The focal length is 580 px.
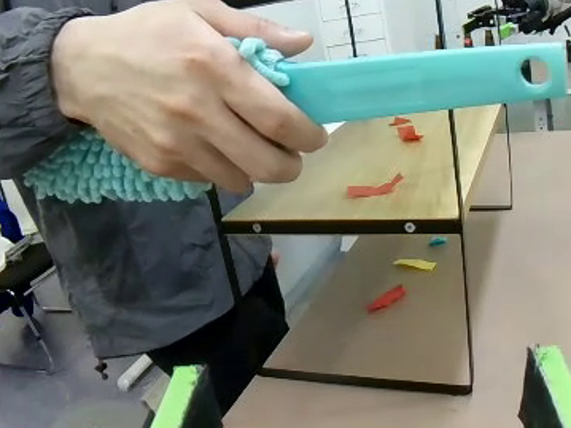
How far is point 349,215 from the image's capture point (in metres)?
0.44

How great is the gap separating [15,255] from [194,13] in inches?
87.07

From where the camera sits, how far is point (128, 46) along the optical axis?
270 millimetres

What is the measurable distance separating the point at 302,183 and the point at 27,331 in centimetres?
248.2

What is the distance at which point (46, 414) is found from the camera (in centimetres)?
196.6

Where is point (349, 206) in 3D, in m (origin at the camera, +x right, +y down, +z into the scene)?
(0.050, -0.006, 0.455)

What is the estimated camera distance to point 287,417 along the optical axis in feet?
1.54

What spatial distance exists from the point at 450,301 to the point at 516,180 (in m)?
0.36

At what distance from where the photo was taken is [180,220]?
678mm

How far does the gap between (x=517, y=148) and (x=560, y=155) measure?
0.10m

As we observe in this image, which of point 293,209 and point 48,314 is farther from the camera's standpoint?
point 48,314

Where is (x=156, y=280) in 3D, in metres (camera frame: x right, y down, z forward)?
(-0.152, 0.079, 0.667)

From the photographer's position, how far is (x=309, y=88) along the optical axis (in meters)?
0.26

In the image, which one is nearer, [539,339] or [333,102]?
[333,102]

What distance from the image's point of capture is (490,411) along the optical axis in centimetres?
42.5

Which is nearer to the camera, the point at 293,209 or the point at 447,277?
the point at 293,209

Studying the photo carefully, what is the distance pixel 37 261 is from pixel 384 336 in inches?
74.36

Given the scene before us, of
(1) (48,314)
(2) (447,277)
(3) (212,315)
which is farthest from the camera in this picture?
(1) (48,314)

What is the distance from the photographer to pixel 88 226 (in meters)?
0.61

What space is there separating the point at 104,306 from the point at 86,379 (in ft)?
5.62

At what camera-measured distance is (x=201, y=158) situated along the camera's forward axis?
10.82 inches

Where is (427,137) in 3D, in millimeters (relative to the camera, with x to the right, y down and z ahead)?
(150, -81, 597)

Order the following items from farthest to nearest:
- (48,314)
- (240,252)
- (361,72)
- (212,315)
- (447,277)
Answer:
(48,314)
(240,252)
(212,315)
(447,277)
(361,72)
